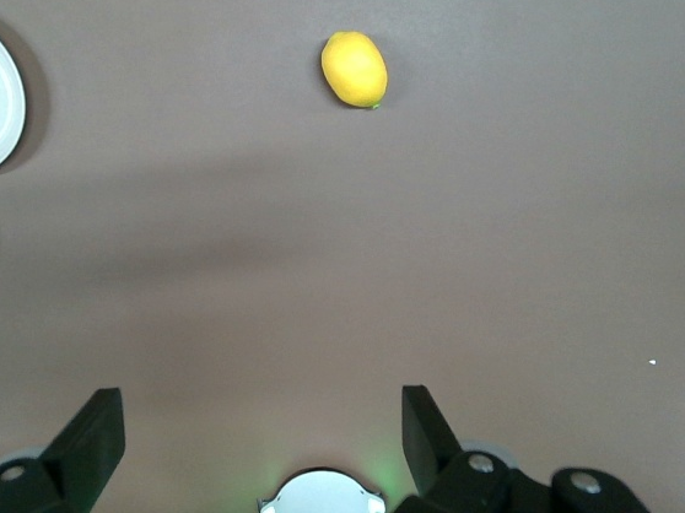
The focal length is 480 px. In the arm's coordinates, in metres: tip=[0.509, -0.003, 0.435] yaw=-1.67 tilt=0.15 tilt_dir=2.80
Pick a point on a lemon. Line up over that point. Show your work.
Lemon: at (354, 65)
Going straight down, the gripper lands at: (295, 177)
Gap right in the image: about 0.066 m
Gap up in the image: about 0.127 m
Image right, in the arm's axes = (cos(yaw), sin(yaw)) = (cos(-1.67), sin(-1.67)) = (-0.099, -0.995)
Image up, in the arm's axes = (-sin(yaw), cos(yaw)) = (0.995, -0.099)
Move = gap right * image right + gap up * image up = 0.066 * (-0.099, -0.995) + 0.127 * (0.995, -0.099) = (0.120, -0.078) m
Target = tip + move = (0.509, -0.003) + (0.120, -0.078) = (0.629, -0.081) m
Length of the move = sqrt(0.120^2 + (-0.078)^2) = 0.143 m
Lined up already (within 0.02 m)? 0.143 >= 0.02, so no
